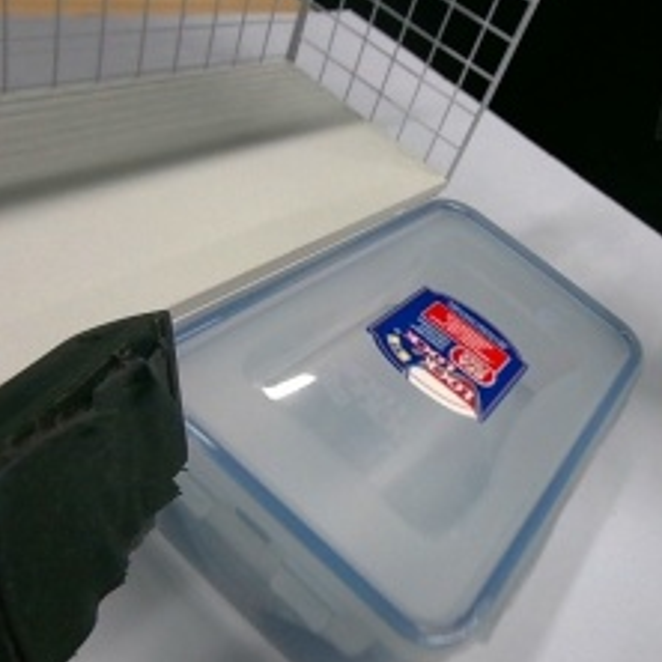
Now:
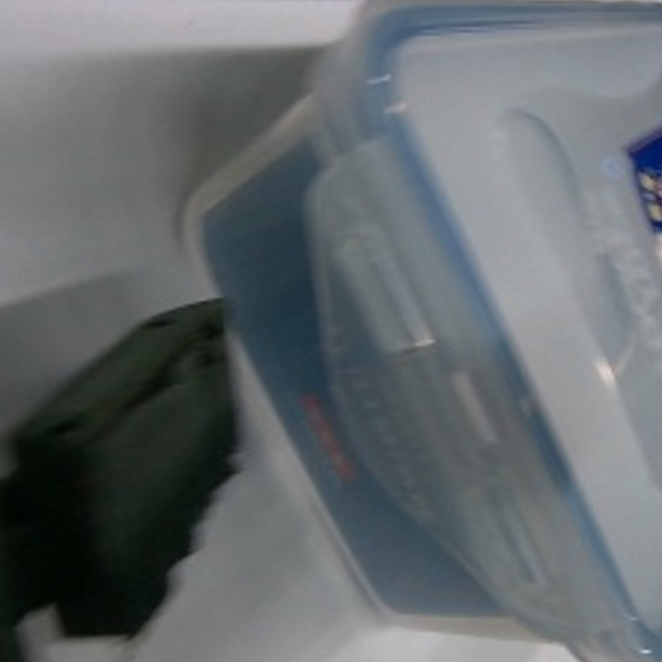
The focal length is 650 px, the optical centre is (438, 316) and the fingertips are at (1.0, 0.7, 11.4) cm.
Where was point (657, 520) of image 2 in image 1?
[426, 557]
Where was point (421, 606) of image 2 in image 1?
out of view
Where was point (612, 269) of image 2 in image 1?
[358, 411]
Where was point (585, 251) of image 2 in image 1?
[329, 411]
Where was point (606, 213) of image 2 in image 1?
[345, 379]
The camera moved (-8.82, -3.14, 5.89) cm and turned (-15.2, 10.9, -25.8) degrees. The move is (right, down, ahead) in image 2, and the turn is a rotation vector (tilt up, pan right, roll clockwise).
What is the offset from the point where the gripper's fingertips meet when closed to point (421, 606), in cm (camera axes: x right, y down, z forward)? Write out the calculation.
Same point in image 1: out of view, so can't triangulate
Depth ≈ 13.8 cm
Right of the camera = (x - centre x) × depth / focal length = (421 - 438) × 13.8 / 650 = -0.4 cm
Down from the camera = (y - centre y) × depth / focal length = (606 - 316) × 13.8 / 650 = 6.2 cm
Offset = (right, down, depth) - fingertips = (-0.4, 6.2, 13.8) - (1.0, 0.7, 11.4) = (-1.4, 5.5, 2.4) cm
Between the fingers? no
